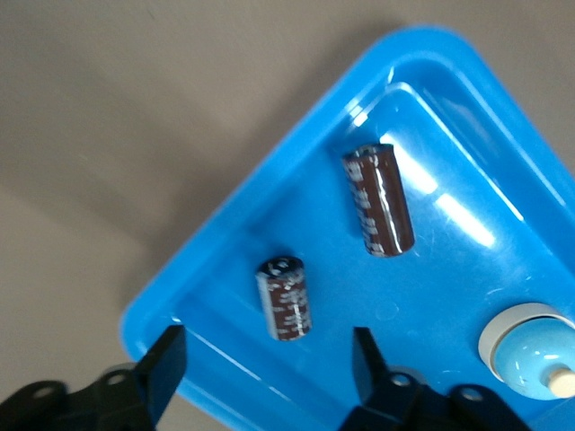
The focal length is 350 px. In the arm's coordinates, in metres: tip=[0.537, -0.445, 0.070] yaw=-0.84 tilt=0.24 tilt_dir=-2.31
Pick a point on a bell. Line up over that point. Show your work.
Bell: pixel (530, 351)
Going straight down, the gripper lands at: (270, 297)
Error right in the image ≈ 0.167 m
Error up in the image ≈ -0.045 m
Image right, in the arm's axes = (cos(yaw), sin(yaw)) = (cos(-0.84), sin(-0.84)) = (0.667, -0.745)
Image up, in the arm's axes = (-sin(yaw), cos(yaw)) = (0.745, 0.667)
Move = error right × image right + error up × image up = 0.167 × (0.667, -0.745) + (-0.045) × (0.745, 0.667) = (0.078, -0.154) m
Goal = tip + move = (0.537, -0.445) + (0.078, -0.154) = (0.615, -0.599) m
Distance to move = √(0.078² + (-0.154)²) = 0.173 m
Lined up before moving (within 0.02 m)? 0.173 ≥ 0.02, so no
